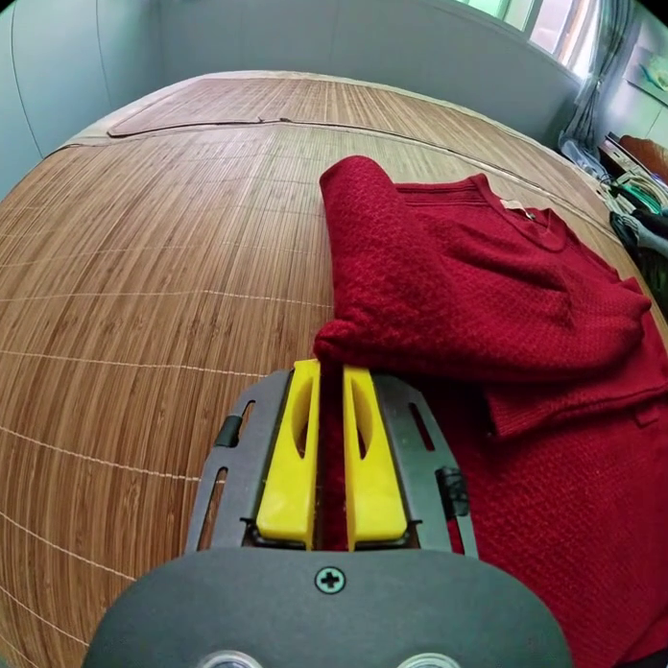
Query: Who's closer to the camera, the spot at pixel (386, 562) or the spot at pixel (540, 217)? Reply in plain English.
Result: The spot at pixel (386, 562) is nearer.
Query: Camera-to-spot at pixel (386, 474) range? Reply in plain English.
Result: About 2.8 inches from the camera.
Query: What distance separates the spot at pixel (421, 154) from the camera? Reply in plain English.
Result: Approximately 15.5 inches.
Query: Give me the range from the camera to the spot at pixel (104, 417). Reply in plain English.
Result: 5.1 inches from the camera.
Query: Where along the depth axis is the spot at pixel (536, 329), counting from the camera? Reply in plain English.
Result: Maybe 7.1 inches.
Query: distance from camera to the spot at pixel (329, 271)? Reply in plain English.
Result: Roughly 8.6 inches.
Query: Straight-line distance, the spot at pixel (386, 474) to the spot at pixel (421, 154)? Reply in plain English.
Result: Approximately 19.5 inches.
